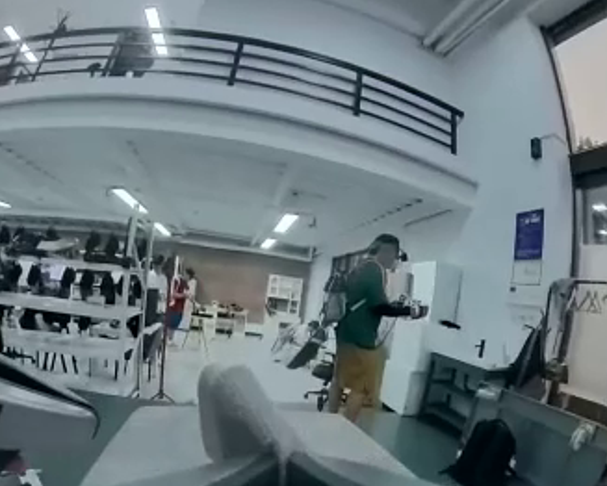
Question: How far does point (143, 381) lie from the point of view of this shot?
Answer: About 2.67 m.

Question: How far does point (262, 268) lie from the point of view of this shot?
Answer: About 5.25 m.

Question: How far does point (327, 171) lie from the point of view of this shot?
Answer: About 2.87 m.

